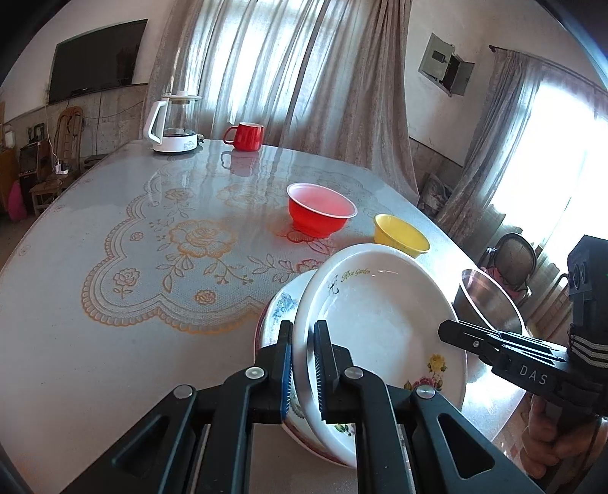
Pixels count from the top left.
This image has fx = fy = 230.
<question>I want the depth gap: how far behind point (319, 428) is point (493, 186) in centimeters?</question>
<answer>Point (493, 186) sits 157.6 centimeters further back.</answer>
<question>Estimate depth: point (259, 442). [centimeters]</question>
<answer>That's 13.2 centimeters.</answer>
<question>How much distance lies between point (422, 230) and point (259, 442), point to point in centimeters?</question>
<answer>About 58.6 centimeters.</answer>
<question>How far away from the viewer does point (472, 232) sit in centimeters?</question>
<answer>Maybe 197.5 centimeters.</answer>
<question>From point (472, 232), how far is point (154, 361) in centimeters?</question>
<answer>Around 268.9 centimeters.</answer>
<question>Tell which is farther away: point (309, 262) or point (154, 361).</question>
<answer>Probably point (309, 262).</answer>
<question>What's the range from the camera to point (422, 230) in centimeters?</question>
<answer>Roughly 55.0 centimeters.</answer>
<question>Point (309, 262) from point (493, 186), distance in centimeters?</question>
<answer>About 247.4 centimeters, straight-line.</answer>
